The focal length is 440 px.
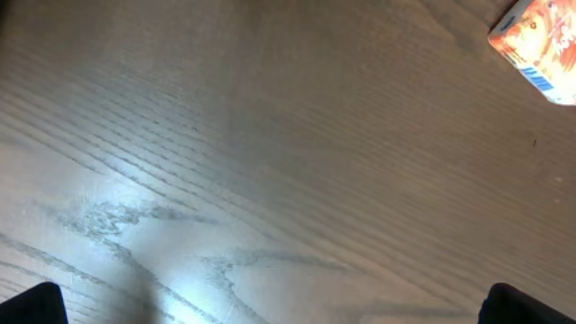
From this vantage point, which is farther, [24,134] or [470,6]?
[470,6]

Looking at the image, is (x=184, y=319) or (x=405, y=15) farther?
(x=184, y=319)

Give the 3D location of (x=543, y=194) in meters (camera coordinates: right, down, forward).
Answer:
(0.199, 0.026, 0.346)

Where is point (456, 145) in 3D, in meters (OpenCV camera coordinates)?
(0.123, -0.012, 0.324)

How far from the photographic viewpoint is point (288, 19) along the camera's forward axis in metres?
0.28

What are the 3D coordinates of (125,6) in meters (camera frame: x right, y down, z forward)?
(-0.102, -0.098, 0.265)

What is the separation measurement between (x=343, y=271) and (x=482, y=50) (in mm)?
189

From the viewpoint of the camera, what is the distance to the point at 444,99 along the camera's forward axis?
314mm

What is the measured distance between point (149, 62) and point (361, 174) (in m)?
0.17

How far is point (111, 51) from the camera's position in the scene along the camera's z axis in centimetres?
27.1

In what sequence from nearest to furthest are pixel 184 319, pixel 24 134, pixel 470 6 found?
pixel 24 134, pixel 470 6, pixel 184 319

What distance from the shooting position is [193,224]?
0.31 m

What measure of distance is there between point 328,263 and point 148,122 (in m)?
0.17

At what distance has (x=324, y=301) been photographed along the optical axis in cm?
33.9

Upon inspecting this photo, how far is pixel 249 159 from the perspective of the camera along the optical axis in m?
0.30

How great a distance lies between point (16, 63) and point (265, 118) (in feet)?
0.53

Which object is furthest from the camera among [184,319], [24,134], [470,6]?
[184,319]

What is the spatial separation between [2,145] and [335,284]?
0.25 meters

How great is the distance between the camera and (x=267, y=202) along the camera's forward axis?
312 millimetres

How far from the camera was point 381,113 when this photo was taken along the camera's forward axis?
1.012ft

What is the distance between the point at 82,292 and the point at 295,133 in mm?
190

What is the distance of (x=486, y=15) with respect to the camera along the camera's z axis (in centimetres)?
30.3
